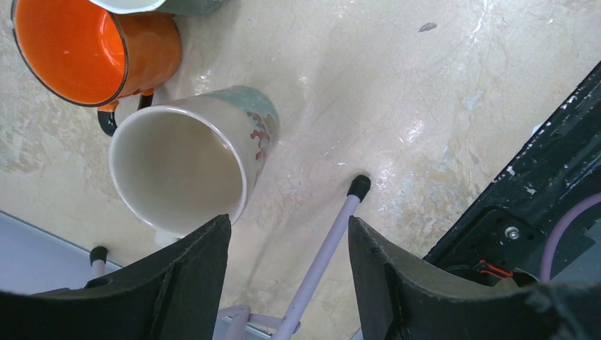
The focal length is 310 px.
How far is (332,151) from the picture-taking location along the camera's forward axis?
317mm

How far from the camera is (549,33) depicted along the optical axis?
9.80 inches

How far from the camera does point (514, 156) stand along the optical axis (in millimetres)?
294

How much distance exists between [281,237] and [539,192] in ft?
0.92

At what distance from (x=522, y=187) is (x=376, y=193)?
0.14m

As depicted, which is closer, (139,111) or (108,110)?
(139,111)

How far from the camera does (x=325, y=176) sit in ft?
1.08

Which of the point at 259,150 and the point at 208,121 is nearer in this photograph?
the point at 208,121

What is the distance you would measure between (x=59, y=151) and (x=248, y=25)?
0.28 m

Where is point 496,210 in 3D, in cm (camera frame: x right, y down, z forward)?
(19.9, 3.9, 31.4)

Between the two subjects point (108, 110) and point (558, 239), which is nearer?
point (108, 110)

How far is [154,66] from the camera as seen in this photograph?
0.833 feet

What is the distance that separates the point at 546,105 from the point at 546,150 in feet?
0.14

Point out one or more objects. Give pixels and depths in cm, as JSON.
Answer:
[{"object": "orange mug", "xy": [78, 42], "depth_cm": 26.4}, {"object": "cream mug", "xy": [181, 170], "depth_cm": 24.4}]

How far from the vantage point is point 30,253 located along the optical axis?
44.0 cm

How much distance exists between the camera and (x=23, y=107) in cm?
34.1

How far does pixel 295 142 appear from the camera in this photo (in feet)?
1.04

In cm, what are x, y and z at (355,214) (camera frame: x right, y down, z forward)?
(5.7, 4.8, 34.4)
